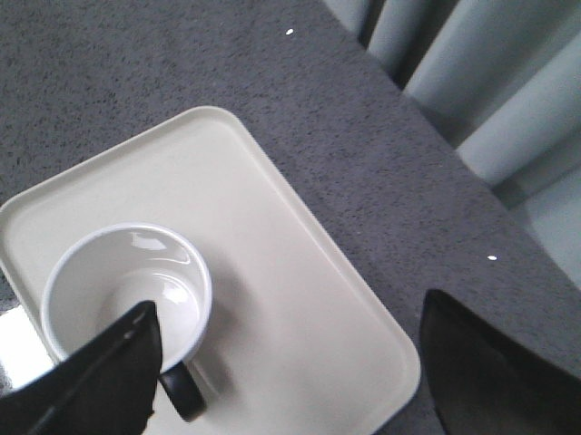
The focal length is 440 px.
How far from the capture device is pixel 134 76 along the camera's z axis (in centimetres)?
42.3

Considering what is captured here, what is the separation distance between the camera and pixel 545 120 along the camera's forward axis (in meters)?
0.347

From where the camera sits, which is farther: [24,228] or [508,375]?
[24,228]

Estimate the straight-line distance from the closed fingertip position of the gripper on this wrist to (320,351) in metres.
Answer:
0.236

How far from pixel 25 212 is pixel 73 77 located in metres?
0.138

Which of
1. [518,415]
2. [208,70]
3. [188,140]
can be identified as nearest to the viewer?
[518,415]

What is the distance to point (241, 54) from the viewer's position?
448 mm

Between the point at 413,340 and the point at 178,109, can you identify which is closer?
the point at 413,340

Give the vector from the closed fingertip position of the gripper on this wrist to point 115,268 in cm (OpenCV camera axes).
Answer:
(-12.5, 1.1, 19.5)

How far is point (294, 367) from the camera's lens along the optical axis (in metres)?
0.332

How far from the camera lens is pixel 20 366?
311 mm

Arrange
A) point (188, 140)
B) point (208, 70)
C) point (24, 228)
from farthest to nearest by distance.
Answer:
1. point (208, 70)
2. point (188, 140)
3. point (24, 228)

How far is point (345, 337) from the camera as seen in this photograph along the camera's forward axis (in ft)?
1.134

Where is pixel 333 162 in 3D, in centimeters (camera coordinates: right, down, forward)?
(3.7, -4.2, 41.1)

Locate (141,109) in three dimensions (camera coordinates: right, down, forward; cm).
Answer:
(-14.0, -9.1, 41.0)

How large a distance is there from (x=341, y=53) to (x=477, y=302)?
0.909 ft

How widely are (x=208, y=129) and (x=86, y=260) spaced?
16.7cm

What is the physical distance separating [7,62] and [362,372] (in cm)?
41.4

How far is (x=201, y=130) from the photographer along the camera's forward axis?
0.404m

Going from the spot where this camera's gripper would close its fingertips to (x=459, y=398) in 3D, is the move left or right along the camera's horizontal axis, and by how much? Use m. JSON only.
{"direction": "right", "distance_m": 0.034}

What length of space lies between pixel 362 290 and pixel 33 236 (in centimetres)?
26.2

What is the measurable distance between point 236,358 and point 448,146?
0.281m

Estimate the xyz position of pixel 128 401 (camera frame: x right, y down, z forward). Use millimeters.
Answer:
(-34, 40, 92)

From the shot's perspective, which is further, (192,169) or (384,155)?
(384,155)

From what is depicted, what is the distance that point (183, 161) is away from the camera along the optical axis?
39.2 cm

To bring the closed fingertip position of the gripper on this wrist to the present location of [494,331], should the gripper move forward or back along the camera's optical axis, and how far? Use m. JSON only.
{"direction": "back", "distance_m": 0.026}

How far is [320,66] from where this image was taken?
1.493 feet
